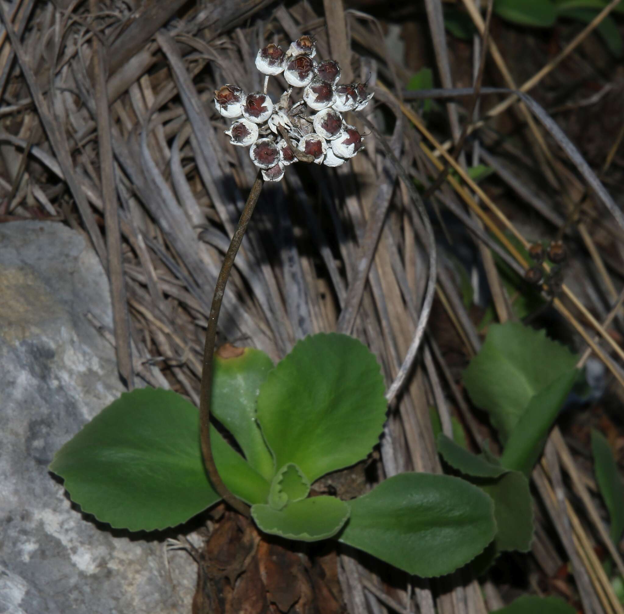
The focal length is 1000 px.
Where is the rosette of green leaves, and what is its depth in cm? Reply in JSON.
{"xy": [274, 459], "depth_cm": 24.3}
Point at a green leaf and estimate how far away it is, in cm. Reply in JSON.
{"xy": [148, 464], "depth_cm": 23.0}
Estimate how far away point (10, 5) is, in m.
0.27
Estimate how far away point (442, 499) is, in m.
0.23
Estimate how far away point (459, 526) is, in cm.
23.1
